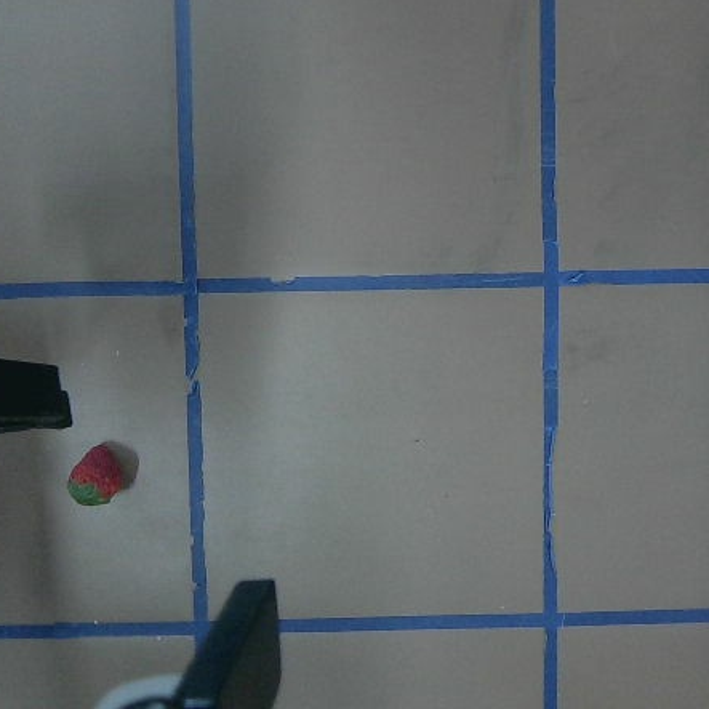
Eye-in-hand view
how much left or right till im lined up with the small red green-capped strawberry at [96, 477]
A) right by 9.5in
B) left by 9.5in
B)
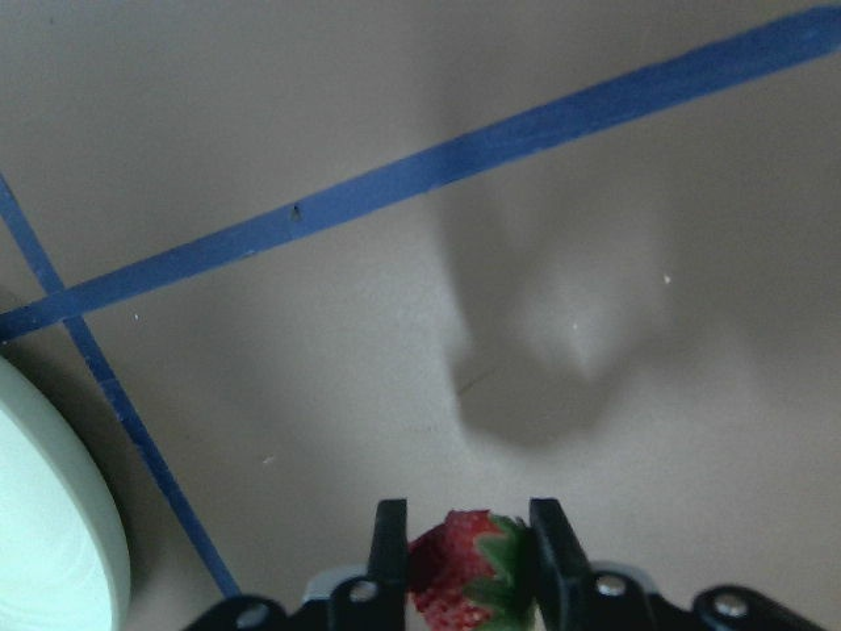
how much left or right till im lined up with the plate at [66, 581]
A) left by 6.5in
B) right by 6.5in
A)
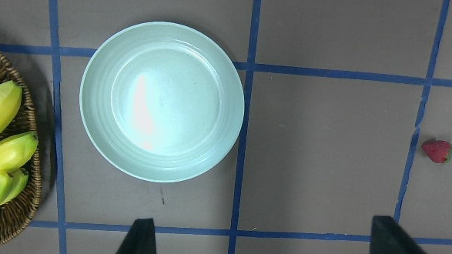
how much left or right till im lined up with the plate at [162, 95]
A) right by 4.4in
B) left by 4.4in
B)
